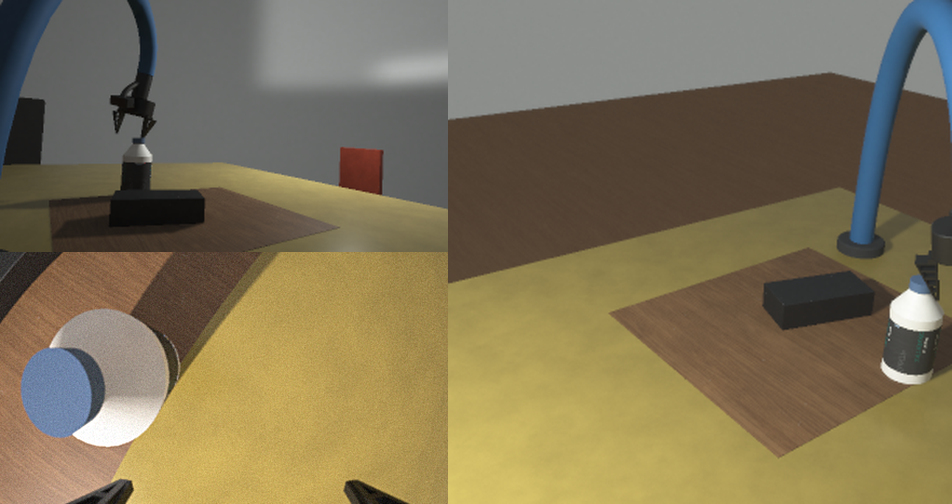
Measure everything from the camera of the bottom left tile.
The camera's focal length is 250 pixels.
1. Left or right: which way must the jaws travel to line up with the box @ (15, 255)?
Left, as far as I can tell.
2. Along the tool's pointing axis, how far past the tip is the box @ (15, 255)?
About 7.8 centimetres.
